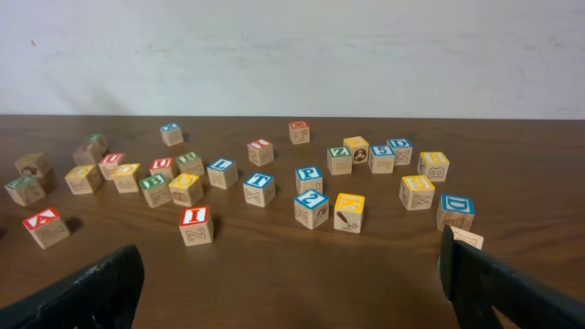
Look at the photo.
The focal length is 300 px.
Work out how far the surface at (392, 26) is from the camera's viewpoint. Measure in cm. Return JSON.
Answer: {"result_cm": 51.6}
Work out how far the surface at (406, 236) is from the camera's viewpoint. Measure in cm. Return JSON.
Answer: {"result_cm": 32.7}
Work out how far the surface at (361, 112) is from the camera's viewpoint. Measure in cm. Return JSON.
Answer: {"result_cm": 60.4}
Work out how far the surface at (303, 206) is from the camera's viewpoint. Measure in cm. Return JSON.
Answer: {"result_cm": 33.3}
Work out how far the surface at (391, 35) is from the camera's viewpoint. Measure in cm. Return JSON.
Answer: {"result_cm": 52.3}
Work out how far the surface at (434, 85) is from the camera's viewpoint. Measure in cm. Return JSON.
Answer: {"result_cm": 55.5}
